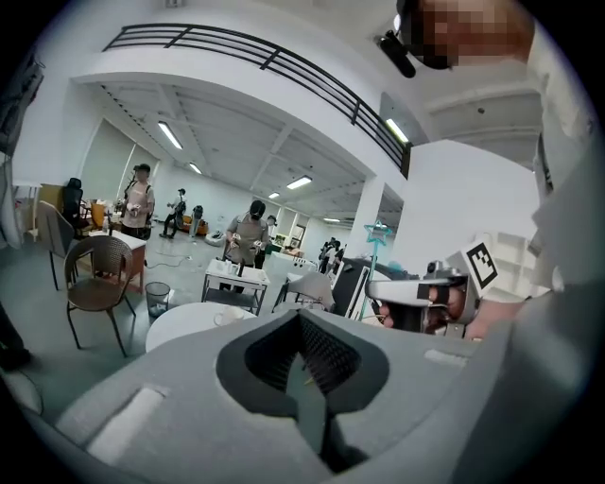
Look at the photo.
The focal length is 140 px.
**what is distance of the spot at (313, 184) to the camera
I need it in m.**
3.94 m

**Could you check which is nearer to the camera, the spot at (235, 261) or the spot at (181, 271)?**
the spot at (235, 261)

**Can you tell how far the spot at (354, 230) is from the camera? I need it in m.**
2.10 m

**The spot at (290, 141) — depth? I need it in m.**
2.20 m

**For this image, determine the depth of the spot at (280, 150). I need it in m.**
2.60 m

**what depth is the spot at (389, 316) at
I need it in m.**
0.17 m

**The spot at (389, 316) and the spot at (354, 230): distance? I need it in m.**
2.08 m

